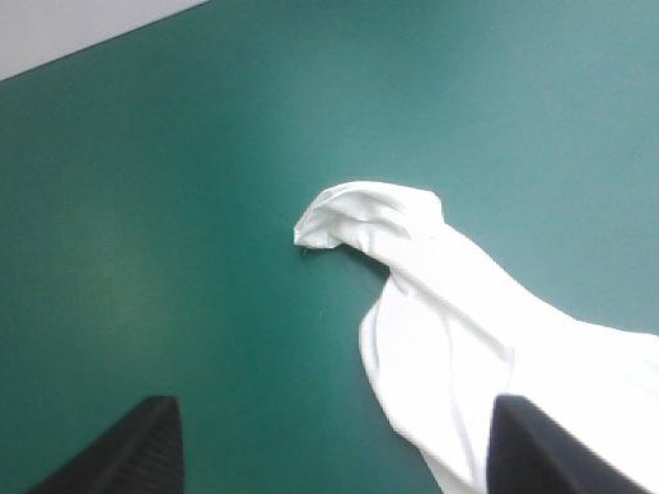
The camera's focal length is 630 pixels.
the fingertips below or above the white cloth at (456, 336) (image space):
below
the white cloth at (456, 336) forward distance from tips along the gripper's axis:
0.259 meters
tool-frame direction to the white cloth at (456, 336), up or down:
down
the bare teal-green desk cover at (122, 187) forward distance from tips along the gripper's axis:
0.389 meters
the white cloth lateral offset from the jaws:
right by 0.079 meters
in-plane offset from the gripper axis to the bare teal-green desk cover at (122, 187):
left by 0.163 meters and down by 0.041 meters
